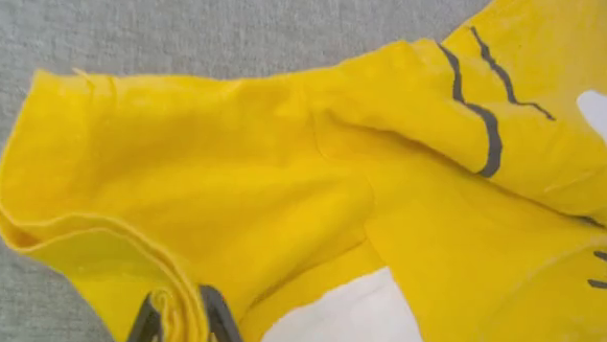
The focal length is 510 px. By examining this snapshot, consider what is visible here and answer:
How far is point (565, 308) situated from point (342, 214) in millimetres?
109

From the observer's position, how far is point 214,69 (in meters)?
0.16

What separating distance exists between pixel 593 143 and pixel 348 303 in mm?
119

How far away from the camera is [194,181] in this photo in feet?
0.43

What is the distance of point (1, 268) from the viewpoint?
11.0 centimetres

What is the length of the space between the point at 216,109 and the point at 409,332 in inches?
3.54

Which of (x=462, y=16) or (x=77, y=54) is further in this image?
(x=462, y=16)

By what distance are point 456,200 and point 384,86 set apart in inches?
1.91

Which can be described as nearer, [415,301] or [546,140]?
[415,301]

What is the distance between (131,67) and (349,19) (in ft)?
0.29

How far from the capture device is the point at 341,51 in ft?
0.63

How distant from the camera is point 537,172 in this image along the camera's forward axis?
0.650 feet

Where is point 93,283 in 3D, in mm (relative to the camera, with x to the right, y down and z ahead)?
(-49, 26, 111)

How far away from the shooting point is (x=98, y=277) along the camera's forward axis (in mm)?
110

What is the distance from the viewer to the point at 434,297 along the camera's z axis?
0.17 m

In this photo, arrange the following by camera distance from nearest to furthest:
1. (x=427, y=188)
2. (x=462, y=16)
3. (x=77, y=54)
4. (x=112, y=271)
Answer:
(x=112, y=271) → (x=77, y=54) → (x=427, y=188) → (x=462, y=16)

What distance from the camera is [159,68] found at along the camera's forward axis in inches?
5.89

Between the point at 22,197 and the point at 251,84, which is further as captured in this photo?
the point at 251,84

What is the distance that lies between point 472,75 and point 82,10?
5.29 inches

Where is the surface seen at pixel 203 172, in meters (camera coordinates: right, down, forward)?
(-0.026, 0.000, 0.135)

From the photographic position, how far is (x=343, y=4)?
0.20m

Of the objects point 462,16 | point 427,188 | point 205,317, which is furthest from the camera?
point 462,16

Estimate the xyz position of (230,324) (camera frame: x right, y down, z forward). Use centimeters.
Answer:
(-1.3, 2.8, 8.9)
